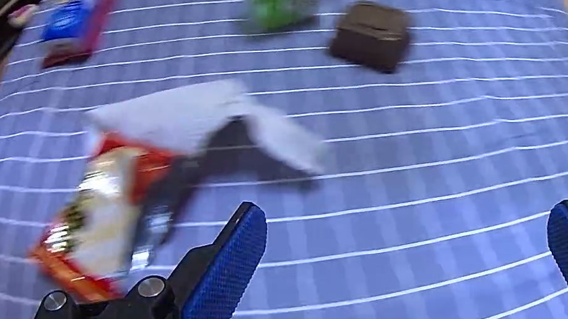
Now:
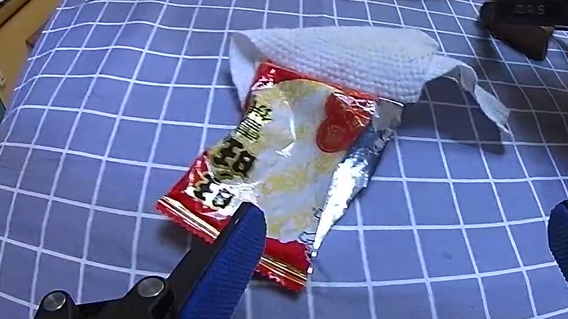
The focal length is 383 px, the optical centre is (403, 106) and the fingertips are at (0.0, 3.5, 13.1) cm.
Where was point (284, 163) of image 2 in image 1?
[108, 216]
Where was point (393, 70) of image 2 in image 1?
[189, 127]
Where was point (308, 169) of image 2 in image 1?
[122, 220]
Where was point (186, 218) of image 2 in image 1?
[51, 261]
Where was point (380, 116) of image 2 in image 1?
[174, 170]
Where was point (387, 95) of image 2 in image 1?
[183, 150]
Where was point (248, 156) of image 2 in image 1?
[85, 213]
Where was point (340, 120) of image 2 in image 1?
[143, 178]
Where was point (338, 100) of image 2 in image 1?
[142, 161]
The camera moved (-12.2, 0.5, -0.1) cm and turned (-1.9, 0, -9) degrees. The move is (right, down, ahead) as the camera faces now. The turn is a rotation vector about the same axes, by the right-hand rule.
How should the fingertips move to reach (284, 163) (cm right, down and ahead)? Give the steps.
Same point in image 1: (108, 216)
Lens distortion: too large to triangulate
Depth: about 16.4 cm
Right of the camera: about -5.3 cm
Down from the camera: about 2.5 cm
Offset = (right, down, depth) - fingertips = (-5.3, 2.5, 16.4) - (0.0, 3.5, 13.1) = (-5.3, -1.0, 3.3) cm
Between the fingers? no
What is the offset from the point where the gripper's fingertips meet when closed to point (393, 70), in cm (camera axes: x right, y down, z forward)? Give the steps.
Same point in image 1: (189, 127)
Lens distortion: too large to triangulate
Depth: about 20.3 cm
Right of the camera = (x - centre x) * depth / focal length = (393 - 403) * 20.3 / 383 = -0.5 cm
Down from the camera = (y - centre y) * depth / focal length = (70 - 106) * 20.3 / 383 = -1.9 cm
Offset = (right, down, depth) - fingertips = (-0.5, -1.9, 20.3) - (0.0, 3.5, 13.1) = (-0.5, -5.4, 7.2) cm
Between the fingers? no
